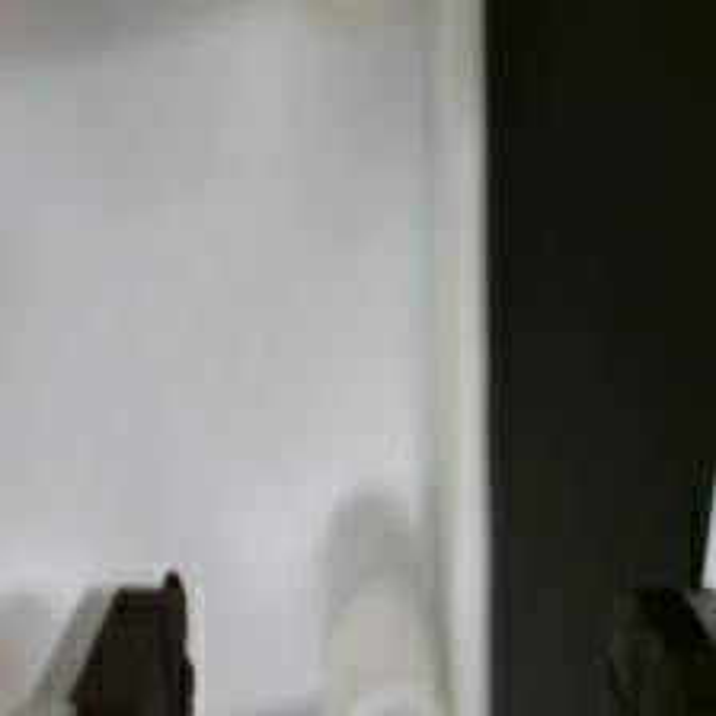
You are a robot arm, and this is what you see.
What's the distance to the spot at pixel x=554, y=247 from the camera position? Roughly is fine.
6in

how far apart the spot at pixel x=551, y=68 and the spot at pixel x=65, y=580
Roughly is fine.
6in

How far does the spot at pixel x=698, y=180 lie from the point of view of this shot? Roughly is fine.
6in

Could you estimate how far the spot at pixel x=65, y=580 is from the camera? Roughly is fine.
6in

